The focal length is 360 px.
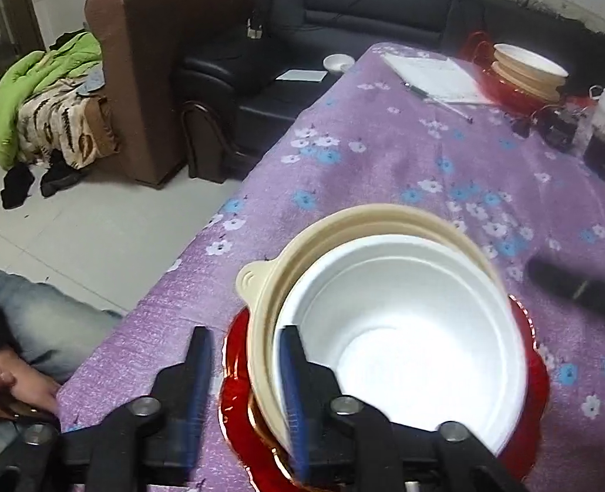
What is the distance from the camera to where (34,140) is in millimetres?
1407

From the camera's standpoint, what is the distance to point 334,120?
0.424 meters

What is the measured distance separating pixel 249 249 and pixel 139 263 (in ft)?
3.483

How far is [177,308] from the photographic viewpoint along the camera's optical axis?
241mm

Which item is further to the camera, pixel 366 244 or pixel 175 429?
pixel 366 244

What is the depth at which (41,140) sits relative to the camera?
139.7cm

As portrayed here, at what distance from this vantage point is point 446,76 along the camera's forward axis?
0.579 meters

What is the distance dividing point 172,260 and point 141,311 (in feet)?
3.383

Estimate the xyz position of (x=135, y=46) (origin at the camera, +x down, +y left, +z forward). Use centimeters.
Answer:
(-67.6, 53.2, 98.3)

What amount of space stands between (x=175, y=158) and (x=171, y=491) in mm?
1462

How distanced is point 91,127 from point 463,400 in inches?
60.20

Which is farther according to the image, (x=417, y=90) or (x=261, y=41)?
(x=261, y=41)

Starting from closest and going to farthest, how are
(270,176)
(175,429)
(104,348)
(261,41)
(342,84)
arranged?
(175,429)
(104,348)
(270,176)
(342,84)
(261,41)

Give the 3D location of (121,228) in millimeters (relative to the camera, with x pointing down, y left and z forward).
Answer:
(-67, 708, 1300)

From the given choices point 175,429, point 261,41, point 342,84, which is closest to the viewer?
point 175,429

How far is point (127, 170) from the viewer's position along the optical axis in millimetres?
1403

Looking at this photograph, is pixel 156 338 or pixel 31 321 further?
pixel 31 321

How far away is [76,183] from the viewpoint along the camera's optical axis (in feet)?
4.859

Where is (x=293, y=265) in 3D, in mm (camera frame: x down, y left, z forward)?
(8, 4, 153)

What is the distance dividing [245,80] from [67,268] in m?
0.968

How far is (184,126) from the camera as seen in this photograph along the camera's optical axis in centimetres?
134.3

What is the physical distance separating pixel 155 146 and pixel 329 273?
135.5 cm

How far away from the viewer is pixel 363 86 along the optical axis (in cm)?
50.7
